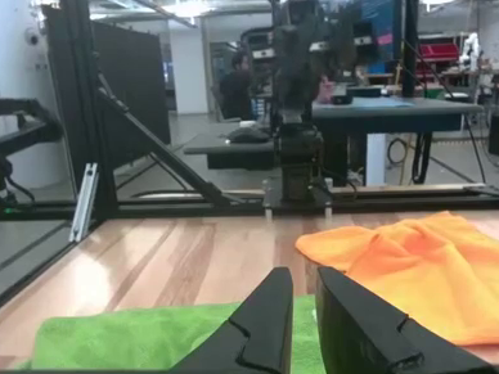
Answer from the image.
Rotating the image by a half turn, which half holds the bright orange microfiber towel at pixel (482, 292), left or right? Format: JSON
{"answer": "left"}
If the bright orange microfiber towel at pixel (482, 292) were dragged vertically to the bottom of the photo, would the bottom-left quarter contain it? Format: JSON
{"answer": "no"}
